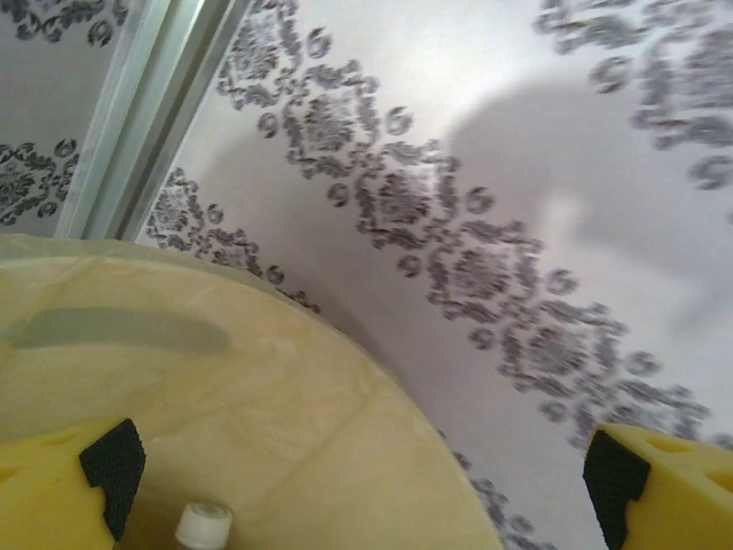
can u tell if the white bottle cap at <204, 527> is left or right of gripper left
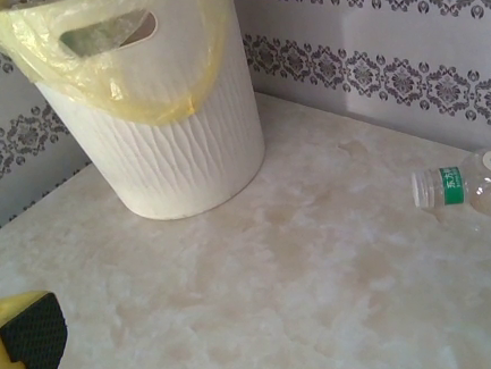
can u tell if the bin at <188, 140> is left or right of gripper left
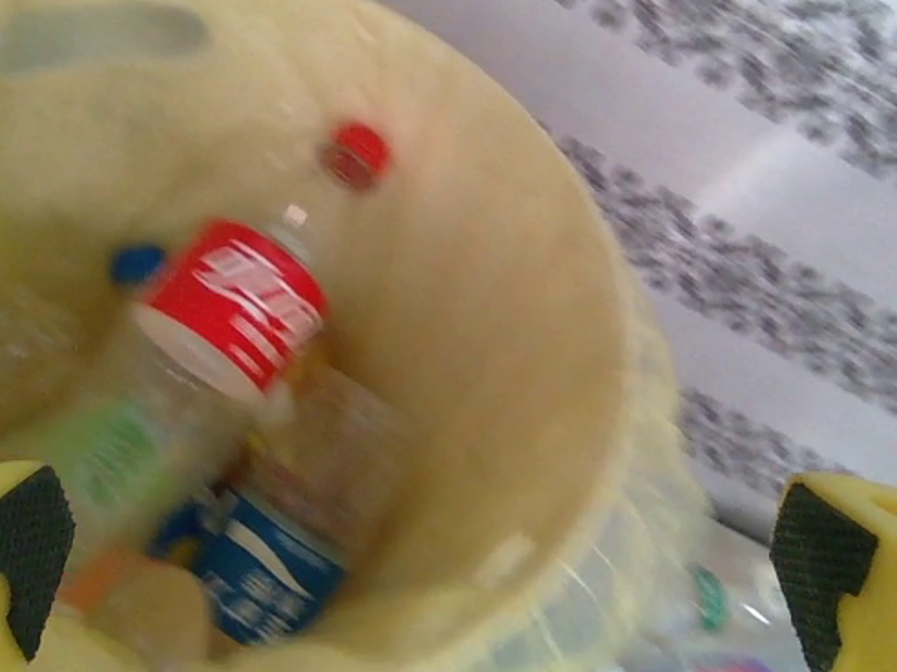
can u tell if the red label at <229, 305> is left or right of gripper left
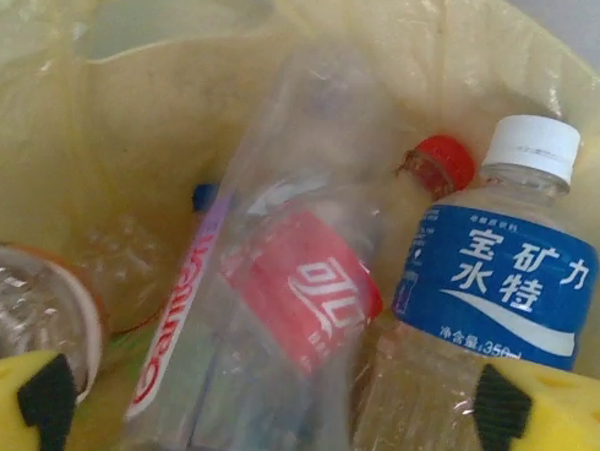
can u tell if the blue-labelled bottle at <510, 284> is left or right of gripper right
